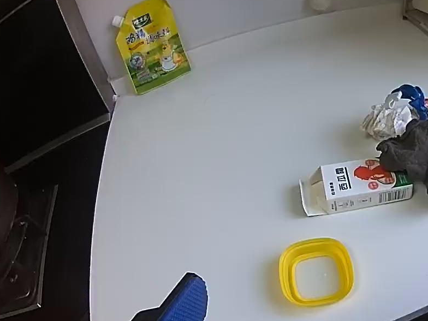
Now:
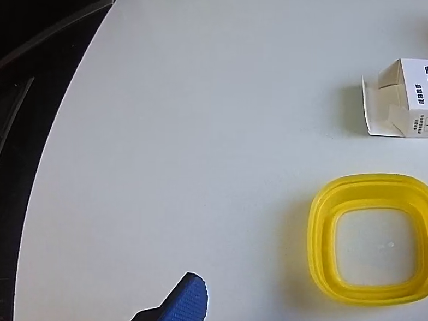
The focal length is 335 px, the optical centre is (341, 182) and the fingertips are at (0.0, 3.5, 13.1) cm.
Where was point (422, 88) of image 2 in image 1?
[333, 184]
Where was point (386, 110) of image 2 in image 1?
[315, 199]
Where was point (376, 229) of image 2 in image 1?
[317, 268]
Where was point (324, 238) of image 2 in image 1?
[289, 277]
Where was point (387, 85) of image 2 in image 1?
[315, 182]
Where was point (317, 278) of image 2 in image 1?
[289, 297]
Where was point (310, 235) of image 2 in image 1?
[281, 276]
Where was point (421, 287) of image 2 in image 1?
[343, 294]
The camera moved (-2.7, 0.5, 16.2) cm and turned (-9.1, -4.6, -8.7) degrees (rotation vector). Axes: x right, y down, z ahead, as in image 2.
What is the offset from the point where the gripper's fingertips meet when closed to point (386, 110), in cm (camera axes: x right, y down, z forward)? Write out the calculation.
Same point in image 1: (315, 199)
Lens distortion: small
With the camera's turn undone = (315, 199) rotated by (9.1, 4.6, 8.7) degrees = (344, 144)
Disparity in x = 344 - 386 = -42 px
Pixels from centre = 344 - 341 = 3 px
Depth = (focal length · move right - pixels from centre · move ahead) / disparity = (335 · (-2.7) - 3 · 16.2) / (-42) = (-904.5 - 48.6) / (-42) = -953.1 / (-42) = 22.7 cm
Right of the camera = (x - centre x) · depth / focal length = (386 - 341) · 22.7 / 335 = 3.0 cm
Down from the camera = (y - centre y) · depth / focal length = (110 - 182) · 22.7 / 335 = -4.9 cm
From the fingertips = (right, down, depth) - fingertips = (3.0, -4.9, 22.7) - (0.0, 3.5, 13.1) = (3.0, -8.4, 9.6) cm
Between the fingers? no
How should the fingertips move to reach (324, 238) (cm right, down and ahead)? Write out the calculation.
Same point in image 1: (289, 277)
Lens distortion: too large to triangulate
Depth by eye ≈ 17.7 cm
Right of the camera = (x - centre x) · depth / focal length = (324 - 341) · 17.7 / 335 = -0.9 cm
Down from the camera = (y - centre y) · depth / focal length = (238 - 182) · 17.7 / 335 = 3.0 cm
From the fingertips = (right, down, depth) - fingertips = (-0.9, 3.0, 17.7) - (0.0, 3.5, 13.1) = (-0.9, -0.5, 4.6) cm
Between the fingers? no
